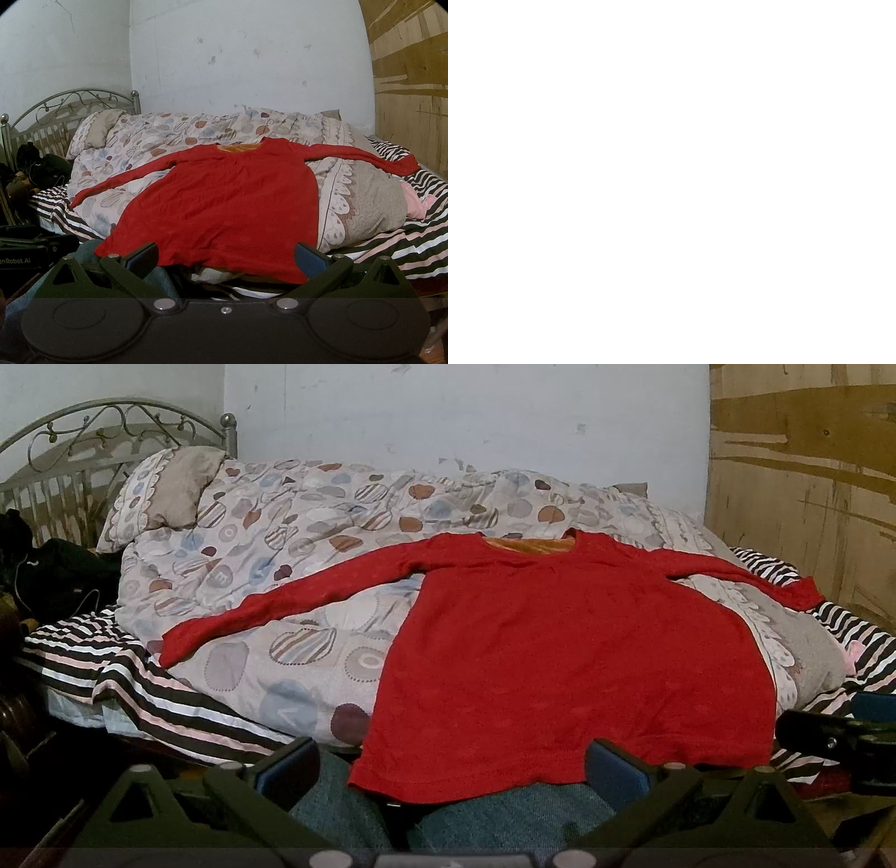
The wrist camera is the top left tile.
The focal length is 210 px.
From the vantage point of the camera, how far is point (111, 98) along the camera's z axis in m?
1.693

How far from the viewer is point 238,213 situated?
1.039 feet

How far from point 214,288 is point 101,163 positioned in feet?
2.900

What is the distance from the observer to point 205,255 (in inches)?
11.37

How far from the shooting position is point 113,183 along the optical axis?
1.949ft

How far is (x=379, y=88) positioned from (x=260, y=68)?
3.301ft

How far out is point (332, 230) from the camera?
0.275 meters

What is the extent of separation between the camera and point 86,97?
142.5 cm

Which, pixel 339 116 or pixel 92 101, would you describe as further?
pixel 92 101

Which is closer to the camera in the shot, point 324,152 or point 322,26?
point 324,152

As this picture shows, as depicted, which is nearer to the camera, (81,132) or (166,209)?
(166,209)

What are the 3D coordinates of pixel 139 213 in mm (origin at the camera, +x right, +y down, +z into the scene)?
(-173, 40, 392)

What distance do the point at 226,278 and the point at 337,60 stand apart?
1807 millimetres

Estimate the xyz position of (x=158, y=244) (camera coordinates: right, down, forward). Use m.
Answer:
(-0.105, 0.079, 0.302)

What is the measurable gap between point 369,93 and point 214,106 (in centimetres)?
139.5

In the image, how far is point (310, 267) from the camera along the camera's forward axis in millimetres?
102

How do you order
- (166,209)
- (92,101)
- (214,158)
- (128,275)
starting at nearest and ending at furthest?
(128,275), (166,209), (214,158), (92,101)

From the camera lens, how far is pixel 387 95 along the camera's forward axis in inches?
40.08

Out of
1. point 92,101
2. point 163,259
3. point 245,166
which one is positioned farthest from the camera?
point 92,101

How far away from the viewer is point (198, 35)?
1.558m

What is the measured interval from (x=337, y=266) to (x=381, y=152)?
2.869ft

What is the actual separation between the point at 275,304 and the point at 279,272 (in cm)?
22.5

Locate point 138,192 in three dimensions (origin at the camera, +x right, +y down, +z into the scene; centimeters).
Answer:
(-23.9, -0.1, 53.0)
